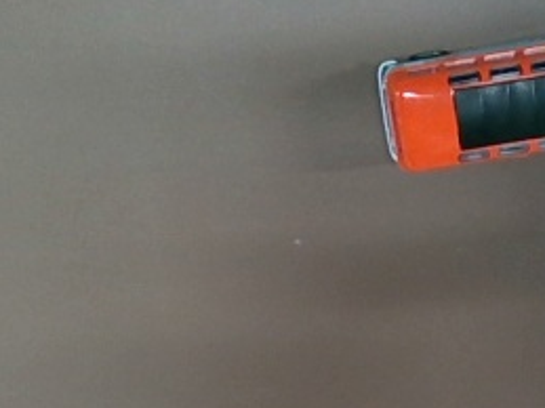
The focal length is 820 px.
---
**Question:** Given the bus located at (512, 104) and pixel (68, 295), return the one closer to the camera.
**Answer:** the bus located at (512, 104)

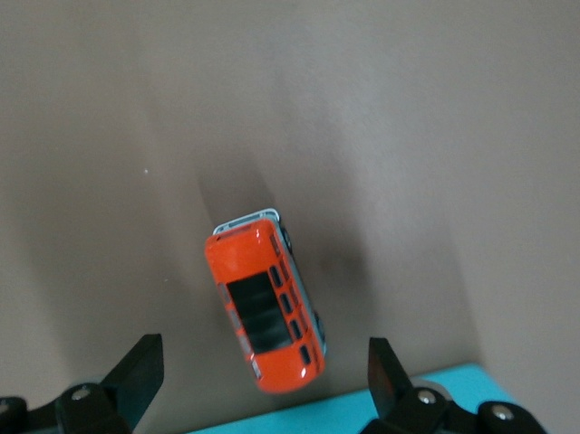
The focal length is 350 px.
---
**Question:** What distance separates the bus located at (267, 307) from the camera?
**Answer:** 8.4 inches

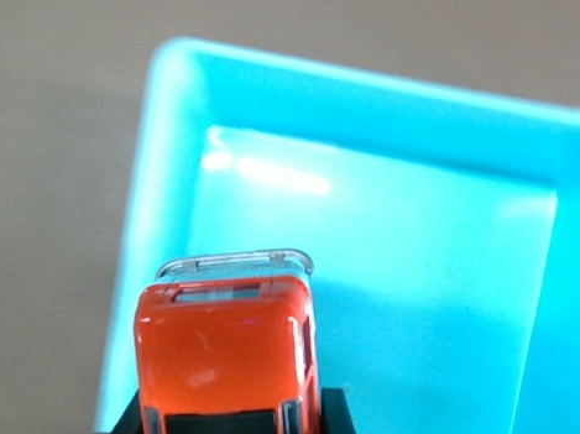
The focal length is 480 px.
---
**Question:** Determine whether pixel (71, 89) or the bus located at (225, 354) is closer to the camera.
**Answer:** the bus located at (225, 354)

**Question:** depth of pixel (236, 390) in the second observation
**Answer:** 11.2 inches

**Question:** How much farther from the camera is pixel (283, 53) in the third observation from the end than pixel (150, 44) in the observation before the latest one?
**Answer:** 6.5 inches

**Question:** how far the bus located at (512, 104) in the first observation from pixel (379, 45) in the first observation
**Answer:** 3.3 inches

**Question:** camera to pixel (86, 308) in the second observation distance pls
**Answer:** 11.2 inches

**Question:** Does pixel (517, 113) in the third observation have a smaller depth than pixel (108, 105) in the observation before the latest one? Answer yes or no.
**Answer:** yes

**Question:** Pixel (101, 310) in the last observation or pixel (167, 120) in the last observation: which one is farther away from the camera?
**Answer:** pixel (101, 310) in the last observation

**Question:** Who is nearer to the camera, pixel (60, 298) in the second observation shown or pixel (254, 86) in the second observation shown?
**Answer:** pixel (254, 86) in the second observation shown

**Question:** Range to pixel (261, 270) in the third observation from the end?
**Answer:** 17.7 inches

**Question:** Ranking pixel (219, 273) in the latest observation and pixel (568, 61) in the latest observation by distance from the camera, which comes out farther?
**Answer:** pixel (568, 61) in the latest observation

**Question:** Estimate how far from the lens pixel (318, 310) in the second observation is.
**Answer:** 10.5 inches

